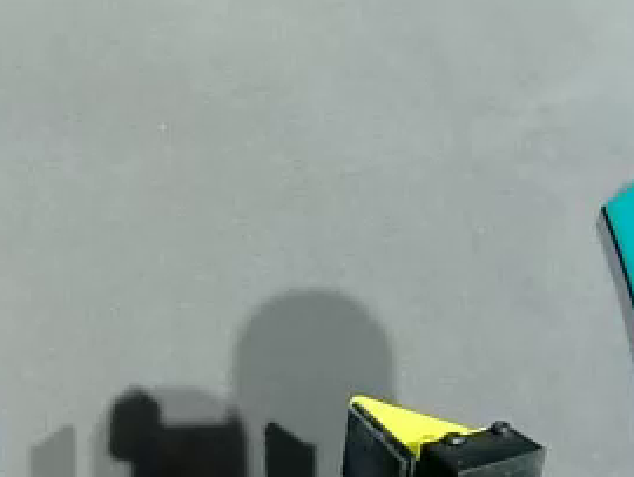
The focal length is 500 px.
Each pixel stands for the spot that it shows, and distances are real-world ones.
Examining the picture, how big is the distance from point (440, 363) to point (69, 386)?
174 millimetres

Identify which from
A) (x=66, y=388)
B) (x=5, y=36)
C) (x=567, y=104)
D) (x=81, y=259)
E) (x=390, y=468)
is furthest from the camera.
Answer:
(x=567, y=104)

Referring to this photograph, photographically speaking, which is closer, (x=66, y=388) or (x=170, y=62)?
(x=66, y=388)

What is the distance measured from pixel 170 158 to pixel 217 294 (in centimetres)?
7.4

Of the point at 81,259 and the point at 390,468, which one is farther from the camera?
the point at 81,259

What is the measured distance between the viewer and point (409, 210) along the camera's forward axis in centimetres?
25.5

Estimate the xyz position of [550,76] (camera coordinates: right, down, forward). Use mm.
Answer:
(171, -107, 309)

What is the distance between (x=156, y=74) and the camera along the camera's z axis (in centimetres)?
25.6

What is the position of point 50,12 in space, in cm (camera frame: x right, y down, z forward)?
(-16.2, -14.8, 26.1)

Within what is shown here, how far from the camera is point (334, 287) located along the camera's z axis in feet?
0.77

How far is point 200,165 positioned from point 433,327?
14.1cm

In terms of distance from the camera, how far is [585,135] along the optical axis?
0.30 m

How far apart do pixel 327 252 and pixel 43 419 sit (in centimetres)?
15.5

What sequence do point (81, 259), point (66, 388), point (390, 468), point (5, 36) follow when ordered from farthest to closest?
point (5, 36) → point (81, 259) → point (66, 388) → point (390, 468)

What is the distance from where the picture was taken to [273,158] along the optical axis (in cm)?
25.1

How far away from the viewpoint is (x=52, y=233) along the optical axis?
217 millimetres

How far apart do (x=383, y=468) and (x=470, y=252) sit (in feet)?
0.58

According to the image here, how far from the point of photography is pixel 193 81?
0.848 ft

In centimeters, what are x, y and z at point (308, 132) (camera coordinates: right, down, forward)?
(-0.3, -5.5, 25.9)

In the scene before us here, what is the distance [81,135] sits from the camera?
237 millimetres

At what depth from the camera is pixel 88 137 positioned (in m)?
0.24

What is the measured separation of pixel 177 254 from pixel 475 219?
0.515ft
